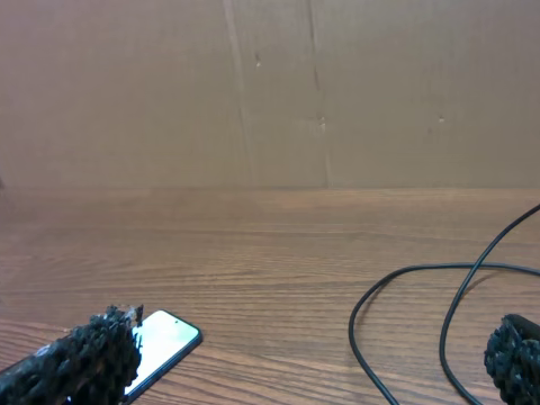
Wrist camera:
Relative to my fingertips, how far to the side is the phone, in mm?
149 mm to the left.

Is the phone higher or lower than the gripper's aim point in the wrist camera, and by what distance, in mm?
195 mm down.

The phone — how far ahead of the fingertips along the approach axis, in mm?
Roughly 193 mm.

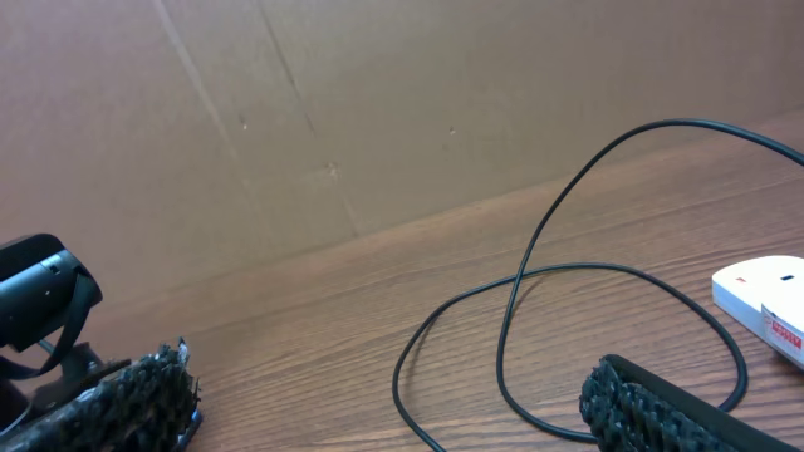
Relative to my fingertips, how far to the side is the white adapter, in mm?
248 mm to the right.

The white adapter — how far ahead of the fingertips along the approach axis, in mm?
Roughly 166 mm.

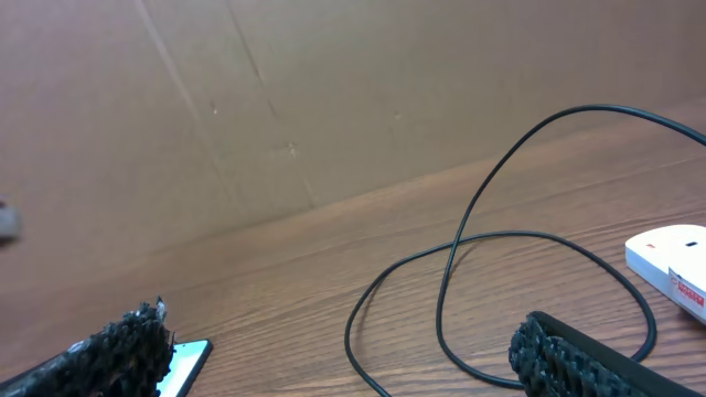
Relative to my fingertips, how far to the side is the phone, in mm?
179 mm to the left.

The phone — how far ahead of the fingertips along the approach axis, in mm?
Roughly 219 mm.

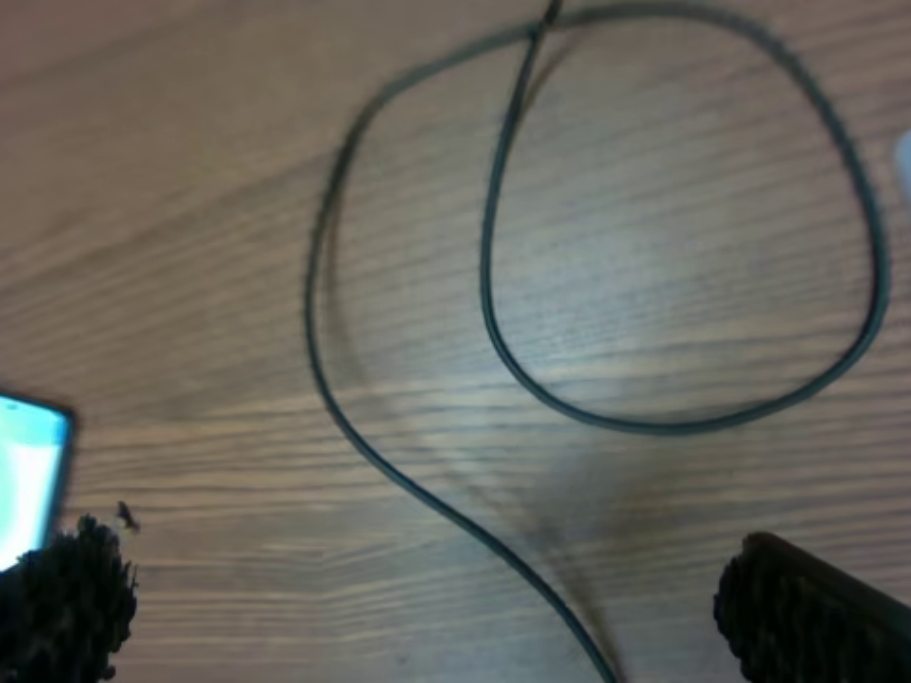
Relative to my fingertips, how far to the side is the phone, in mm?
233 mm to the left.

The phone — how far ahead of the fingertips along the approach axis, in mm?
Roughly 195 mm.

